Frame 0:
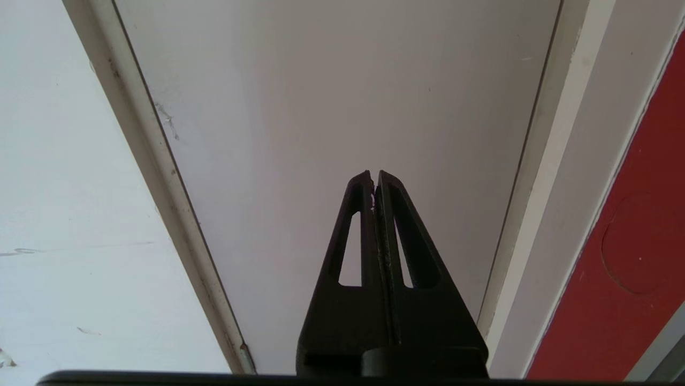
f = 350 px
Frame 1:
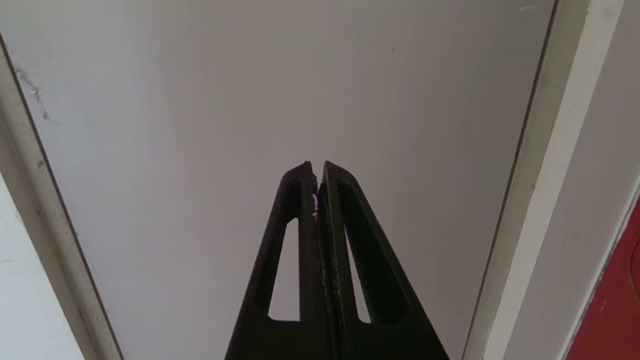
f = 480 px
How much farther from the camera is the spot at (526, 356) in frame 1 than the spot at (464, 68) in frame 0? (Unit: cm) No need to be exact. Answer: 26 cm
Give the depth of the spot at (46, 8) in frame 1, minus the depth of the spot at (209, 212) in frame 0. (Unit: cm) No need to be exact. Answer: -15 cm
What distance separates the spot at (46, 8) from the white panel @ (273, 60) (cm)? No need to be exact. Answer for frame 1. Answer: 22 cm
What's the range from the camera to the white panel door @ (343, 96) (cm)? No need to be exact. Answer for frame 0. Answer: 48 cm
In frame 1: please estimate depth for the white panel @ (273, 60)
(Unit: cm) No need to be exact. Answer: 49 cm
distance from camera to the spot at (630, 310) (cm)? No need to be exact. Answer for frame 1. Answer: 60 cm
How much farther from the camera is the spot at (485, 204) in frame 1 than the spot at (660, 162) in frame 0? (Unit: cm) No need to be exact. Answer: 17 cm
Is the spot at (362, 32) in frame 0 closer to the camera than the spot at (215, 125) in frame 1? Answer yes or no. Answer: yes
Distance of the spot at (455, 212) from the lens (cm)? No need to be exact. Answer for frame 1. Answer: 62 cm
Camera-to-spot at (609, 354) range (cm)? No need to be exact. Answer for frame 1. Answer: 63 cm
